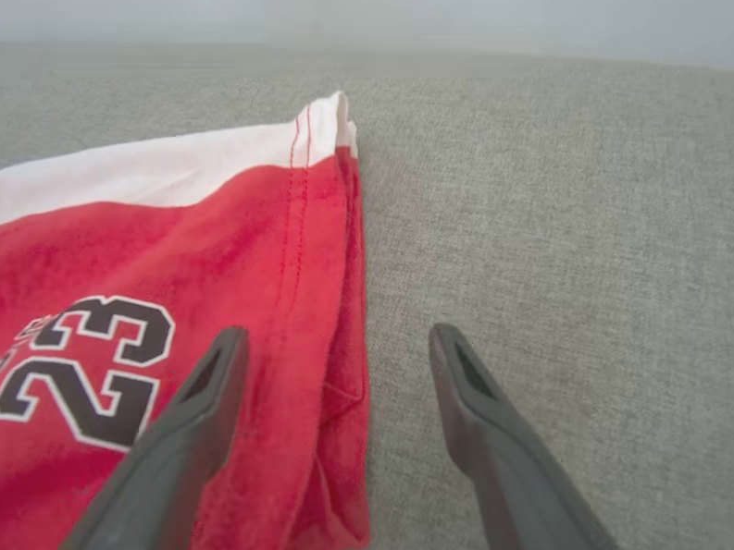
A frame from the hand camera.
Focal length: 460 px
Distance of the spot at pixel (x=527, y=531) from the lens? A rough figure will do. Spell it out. Six centimetres
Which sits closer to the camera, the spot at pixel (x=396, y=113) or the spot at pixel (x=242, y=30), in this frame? The spot at pixel (x=396, y=113)
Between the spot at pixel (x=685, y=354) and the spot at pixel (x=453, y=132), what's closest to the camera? The spot at pixel (x=685, y=354)
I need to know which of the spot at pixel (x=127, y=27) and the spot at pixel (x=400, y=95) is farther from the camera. The spot at pixel (x=127, y=27)
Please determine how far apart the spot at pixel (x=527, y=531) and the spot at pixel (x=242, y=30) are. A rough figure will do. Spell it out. Forty-five centimetres
